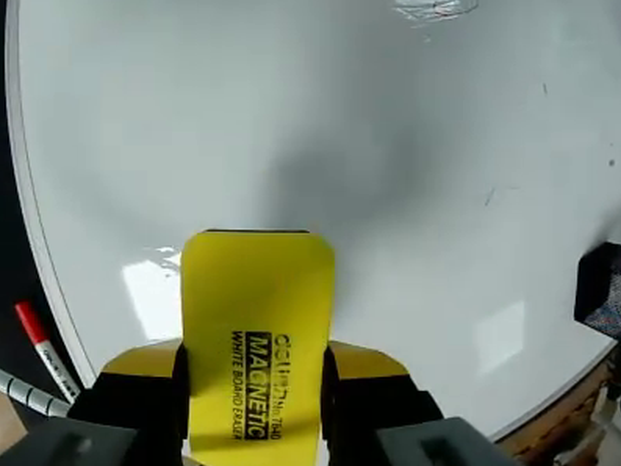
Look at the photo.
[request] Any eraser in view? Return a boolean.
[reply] True
